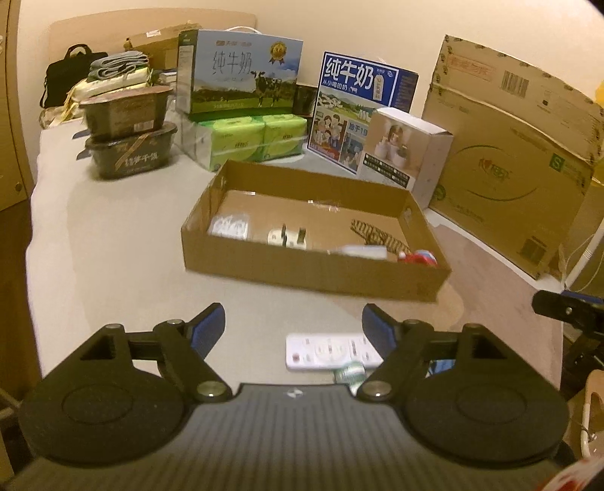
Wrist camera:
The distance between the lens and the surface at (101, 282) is 29 centimeters.
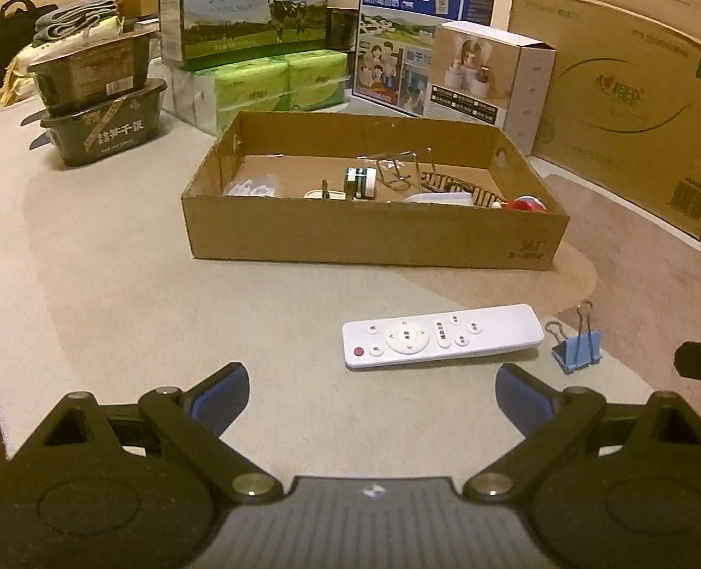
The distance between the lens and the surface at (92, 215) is 39 centimeters.
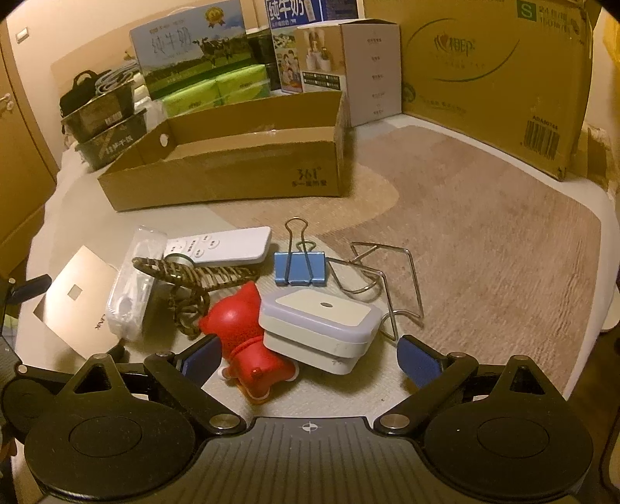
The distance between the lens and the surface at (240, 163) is 29 centimeters.
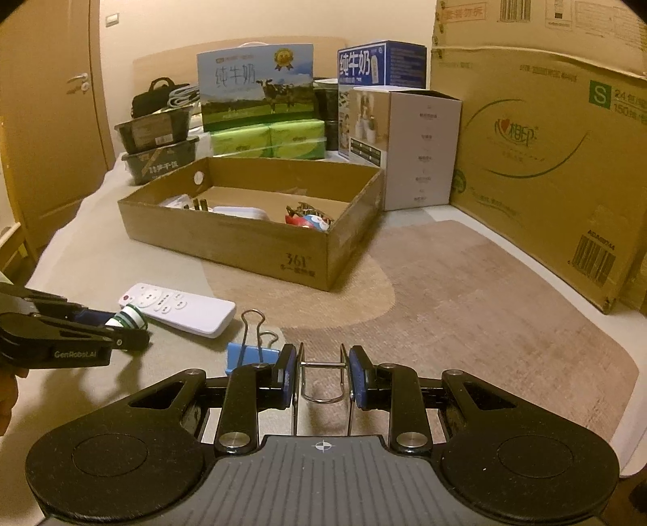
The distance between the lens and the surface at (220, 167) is 52 centimeters.
